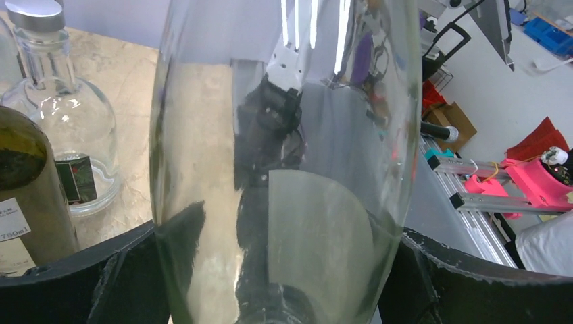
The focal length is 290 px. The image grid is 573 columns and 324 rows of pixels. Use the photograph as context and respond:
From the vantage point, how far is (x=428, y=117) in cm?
244.4

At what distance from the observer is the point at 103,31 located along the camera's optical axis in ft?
1.988

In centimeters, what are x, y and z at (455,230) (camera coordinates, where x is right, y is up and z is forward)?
(35.0, -14.0, 61.2)

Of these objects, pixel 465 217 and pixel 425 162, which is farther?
pixel 425 162

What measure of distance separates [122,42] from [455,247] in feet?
2.684

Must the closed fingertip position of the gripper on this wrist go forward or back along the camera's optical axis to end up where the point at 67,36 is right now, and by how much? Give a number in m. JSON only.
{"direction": "forward", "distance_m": 0.089}

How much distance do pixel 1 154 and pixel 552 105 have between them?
7.955 ft

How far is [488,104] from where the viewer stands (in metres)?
2.140

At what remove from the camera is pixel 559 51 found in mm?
1835

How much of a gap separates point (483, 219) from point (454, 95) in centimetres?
211.0

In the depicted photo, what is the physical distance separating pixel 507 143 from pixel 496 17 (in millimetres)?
1856

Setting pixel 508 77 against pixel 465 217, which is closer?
pixel 465 217

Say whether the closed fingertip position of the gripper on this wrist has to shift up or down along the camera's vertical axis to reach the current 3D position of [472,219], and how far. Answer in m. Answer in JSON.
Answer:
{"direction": "down", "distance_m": 0.097}

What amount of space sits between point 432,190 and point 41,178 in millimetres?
672

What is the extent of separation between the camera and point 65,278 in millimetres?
66

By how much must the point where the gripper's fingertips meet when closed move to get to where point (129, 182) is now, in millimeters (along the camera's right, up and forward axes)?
(-223, -1, 263)

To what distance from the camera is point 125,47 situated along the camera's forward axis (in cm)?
59.9

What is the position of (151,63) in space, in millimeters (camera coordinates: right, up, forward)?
(-289, 211, 599)

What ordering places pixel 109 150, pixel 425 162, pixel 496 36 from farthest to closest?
pixel 425 162, pixel 496 36, pixel 109 150

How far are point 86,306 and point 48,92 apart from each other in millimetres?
268

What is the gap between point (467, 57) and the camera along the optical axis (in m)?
2.307

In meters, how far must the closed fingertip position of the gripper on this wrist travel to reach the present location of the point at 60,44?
0.234

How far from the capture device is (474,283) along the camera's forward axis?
61 millimetres

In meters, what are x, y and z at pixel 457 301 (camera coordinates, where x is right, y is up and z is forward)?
(0.039, -0.032, 0.067)

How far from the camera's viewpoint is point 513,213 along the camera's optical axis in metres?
0.727

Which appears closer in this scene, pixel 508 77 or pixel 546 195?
pixel 546 195

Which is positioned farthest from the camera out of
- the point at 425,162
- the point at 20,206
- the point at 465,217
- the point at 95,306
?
the point at 425,162
